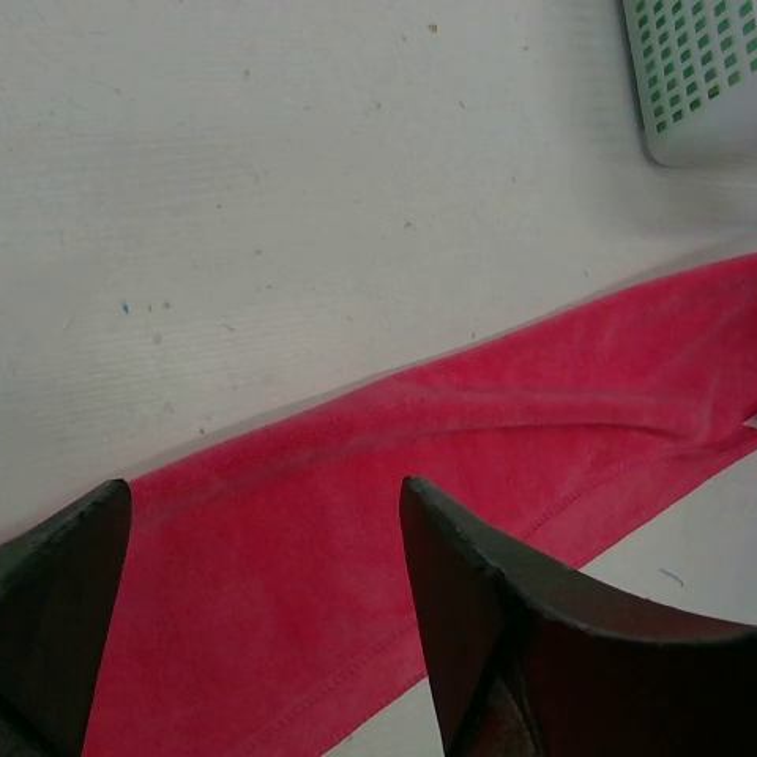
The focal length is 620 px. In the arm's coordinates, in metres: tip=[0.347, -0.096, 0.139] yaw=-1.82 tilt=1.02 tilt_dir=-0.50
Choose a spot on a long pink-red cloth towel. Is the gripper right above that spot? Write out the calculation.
Long pink-red cloth towel: pixel (264, 637)
Spot straight below the gripper: (169, 477)
Error right in the image: about 0.043 m
Error up in the image: about -0.069 m
Image right, in the arm's axes = (cos(yaw), sin(yaw)) = (cos(-1.82), sin(-1.82)) = (-0.247, -0.969)
Image up, in the arm's axes = (-sin(yaw), cos(yaw)) = (0.969, -0.247)
Move = error right * image right + error up * image up = 0.043 * (-0.247, -0.969) + (-0.069) * (0.969, -0.247) = (-0.077, -0.025) m
Goal = tip + move = (0.347, -0.096) + (-0.077, -0.025) = (0.270, -0.121) m
Distance to move = sqrt((-0.077)^2 + (-0.025)^2) = 0.081 m
Lined up (within 0.02 m)? 0.081 >= 0.02, so no
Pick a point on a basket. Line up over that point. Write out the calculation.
Basket: pixel (712, 59)
Spot straight below the gripper: (169, 477)
Error right in the image: about 0.299 m
Error up in the image: about 0.241 m
Image right, in the arm's axes = (cos(yaw), sin(yaw)) = (cos(-1.82), sin(-1.82)) = (-0.247, -0.969)
Image up, in the arm's axes = (-sin(yaw), cos(yaw)) = (0.969, -0.247)
Move = error right * image right + error up * image up = 0.299 * (-0.247, -0.969) + 0.241 * (0.969, -0.247) = (0.160, -0.349) m
Goal = tip + move = (0.347, -0.096) + (0.160, -0.349) = (0.507, -0.445) m
Distance to move = sqrt(0.160^2 + (-0.349)^2) = 0.384 m
Lined up before moving (within 0.02 m)? 0.384 >= 0.02, so no
